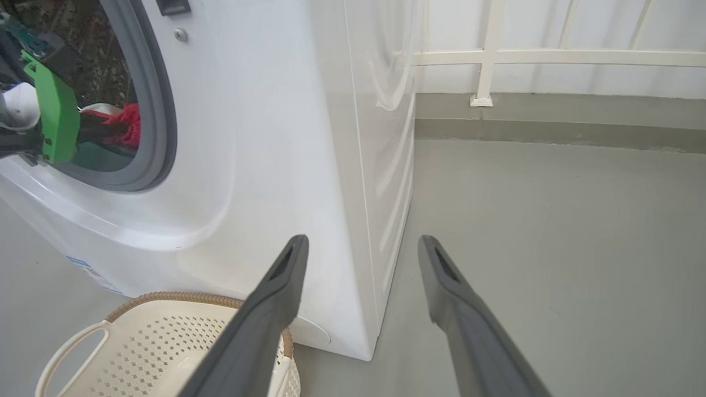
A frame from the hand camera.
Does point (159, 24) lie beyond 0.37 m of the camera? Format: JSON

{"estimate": false}

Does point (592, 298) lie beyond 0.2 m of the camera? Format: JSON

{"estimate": true}

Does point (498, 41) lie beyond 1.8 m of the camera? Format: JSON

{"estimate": false}

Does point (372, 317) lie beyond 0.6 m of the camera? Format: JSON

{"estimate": false}

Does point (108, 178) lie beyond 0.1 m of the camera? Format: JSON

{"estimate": true}

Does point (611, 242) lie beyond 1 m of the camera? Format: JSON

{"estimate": false}

